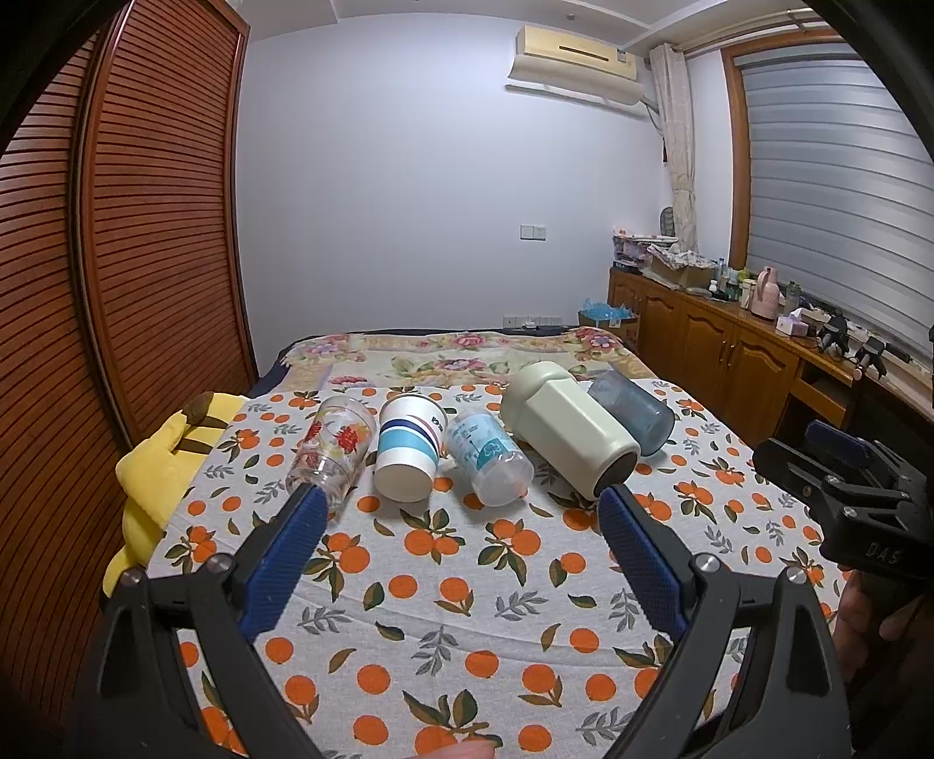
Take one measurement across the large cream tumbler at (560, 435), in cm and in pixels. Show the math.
Actual size ≈ 7.4 cm
Edges: (540, 456), (595, 401)
Size in pixels = √((595 - 540)² + (456 - 401)²) = 78 px
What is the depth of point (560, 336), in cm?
154.7
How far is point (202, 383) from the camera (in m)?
0.86
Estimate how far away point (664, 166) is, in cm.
194.0
